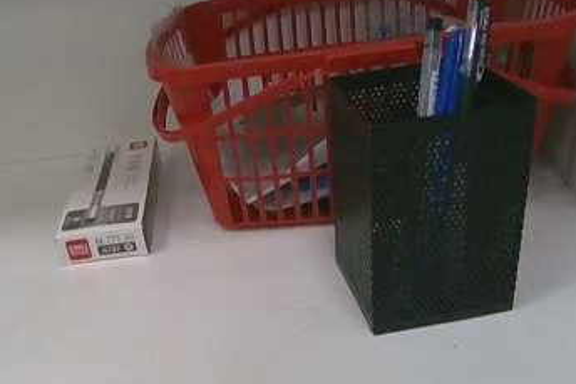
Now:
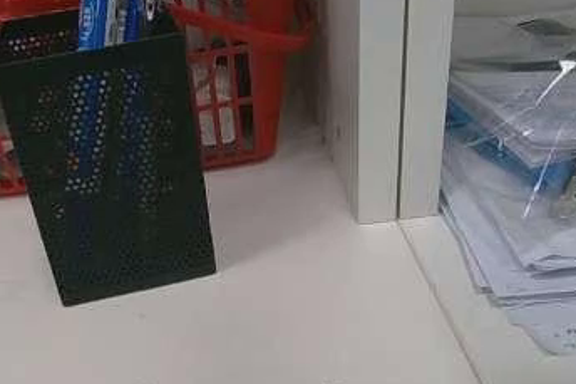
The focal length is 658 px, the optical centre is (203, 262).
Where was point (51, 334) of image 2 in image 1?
[371, 360]
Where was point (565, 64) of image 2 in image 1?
out of view
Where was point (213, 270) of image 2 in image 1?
[510, 307]
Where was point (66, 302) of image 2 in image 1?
[375, 332]
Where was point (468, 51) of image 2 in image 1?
out of view
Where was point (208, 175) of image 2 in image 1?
hidden
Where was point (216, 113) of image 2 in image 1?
hidden
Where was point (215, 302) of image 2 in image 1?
[521, 338]
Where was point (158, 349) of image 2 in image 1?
[483, 379]
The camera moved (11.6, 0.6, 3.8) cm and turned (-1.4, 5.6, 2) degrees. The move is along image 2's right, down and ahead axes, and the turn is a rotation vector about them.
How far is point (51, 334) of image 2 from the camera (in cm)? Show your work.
Same point in image 1: (371, 360)
Lens distortion: small
With the camera's turn undone = (371, 360) rotated by (1.4, -5.6, -2) degrees = (306, 337)
Disparity in x = 306 − 51 = 255 px
Pixels from centre = 306 − 203 = 103 px
Depth = (focal length × move right − pixels from centre × move ahead) / disparity = (658 × 11.6 − 103 × 3.8) / 255 = (7632.8 − 391.4) / 255 = 7241.4 / 255 = 28.4 cm
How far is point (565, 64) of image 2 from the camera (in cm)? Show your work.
Same point in image 1: out of view, so can't triangulate
Depth by eye ≈ 28.8 cm
